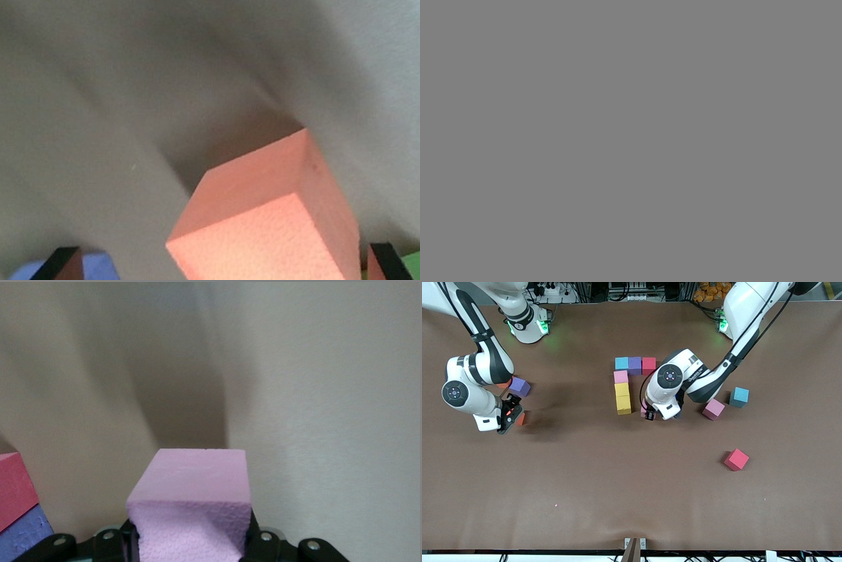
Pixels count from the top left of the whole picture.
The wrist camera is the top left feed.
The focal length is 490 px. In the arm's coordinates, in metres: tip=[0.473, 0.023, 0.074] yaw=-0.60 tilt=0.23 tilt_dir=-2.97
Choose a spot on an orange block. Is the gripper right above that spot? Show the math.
Orange block: at (268, 254)
Going straight down, the gripper lands at: (244, 201)
Offset right in the image ≈ 0.011 m
Offset up in the image ≈ -0.019 m
Image right, in the arm's axes = (cos(yaw), sin(yaw)) = (cos(-0.60), sin(-0.60)) = (0.825, -0.565)
Image up, in the arm's axes = (-sin(yaw), cos(yaw)) = (0.565, 0.825)
Move = offset right × image right + offset up × image up = 0.011 × (0.825, -0.565) + (-0.019) × (0.565, 0.825) = (-0.002, -0.022) m
Goal = tip + move = (0.473, 0.023) + (-0.002, -0.022) = (0.471, 0.001) m
Distance to move = √((-0.002)² + (-0.022)²) = 0.022 m
Lined up (within 0.02 m)? 0.022 ≥ 0.02, so no
